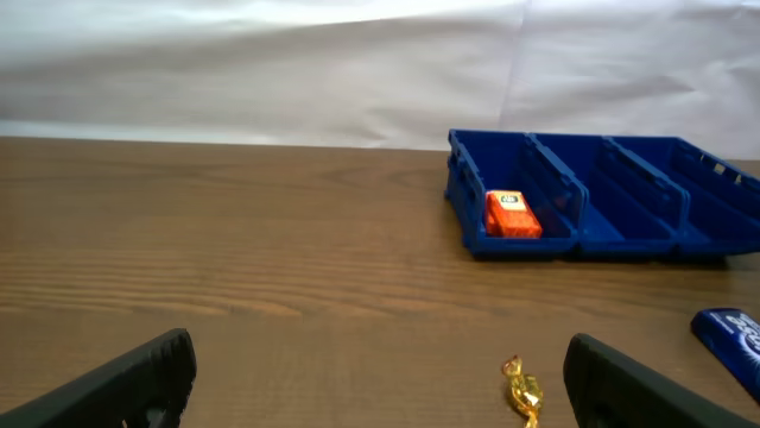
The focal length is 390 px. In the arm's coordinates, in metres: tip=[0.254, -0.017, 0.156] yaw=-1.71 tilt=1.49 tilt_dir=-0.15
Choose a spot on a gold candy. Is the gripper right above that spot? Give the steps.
Gold candy: pixel (521, 390)
Spot straight below the gripper: below the picture
Offset right in the picture ≈ 0.103 m
Offset up in the picture ≈ 0.099 m
Picture right, in the arm's axes = (cos(yaw), sin(yaw)) = (cos(-1.71), sin(-1.71)) = (-0.139, -0.990)
Picture up, in the arm's axes = (-sin(yaw), cos(yaw)) = (0.990, -0.139)
Move = offset right × picture right + offset up × picture up = 0.103 × (-0.139, -0.990) + 0.099 × (0.990, -0.139) = (0.084, -0.116) m
New position = tip + move = (0.254, -0.017) + (0.084, -0.116) = (0.338, -0.133) m
Length of the move = √(0.084² + (-0.116)²) = 0.143 m
Lined up (within 0.02 m)? 0.143 ≥ 0.02, so no
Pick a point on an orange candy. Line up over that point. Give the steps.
Orange candy: pixel (512, 214)
Spot straight below the gripper: below the picture
Offset right in the picture ≈ 0.129 m
Offset up in the picture ≈ 0.268 m
Picture right, in the arm's axes = (cos(yaw), sin(yaw)) = (cos(-1.71), sin(-1.71)) = (-0.139, -0.990)
Picture up, in the arm's axes = (-sin(yaw), cos(yaw)) = (0.990, -0.139)
Move = offset right × picture right + offset up × picture up = 0.129 × (-0.139, -0.990) + 0.268 × (0.990, -0.139) = (0.247, -0.165) m
New position = tip + move = (0.254, -0.017) + (0.247, -0.165) = (0.501, -0.182) m
Length of the move = √(0.247² + (-0.165)²) = 0.297 m
Already lined up (within 0.02 m)? 0.297 ≥ 0.02, so no
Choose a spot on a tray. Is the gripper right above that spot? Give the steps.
Tray: pixel (618, 195)
Spot straight below the gripper: below the picture
Offset right in the picture ≈ 0.270 m
Offset up in the picture ≈ 0.339 m
Picture right, in the arm's axes = (cos(yaw), sin(yaw)) = (cos(-1.71), sin(-1.71)) = (-0.139, -0.990)
Picture up, in the arm's axes = (-sin(yaw), cos(yaw)) = (0.990, -0.139)
Move = offset right × picture right + offset up × picture up = 0.270 × (-0.139, -0.990) + 0.339 × (0.990, -0.139) = (0.298, -0.314) m
New position = tip + move = (0.254, -0.017) + (0.298, -0.314) = (0.552, -0.331) m
Length of the move = √(0.298² + (-0.314)²) = 0.433 m
Lined up (within 0.02 m)? 0.433 ≥ 0.02, so no
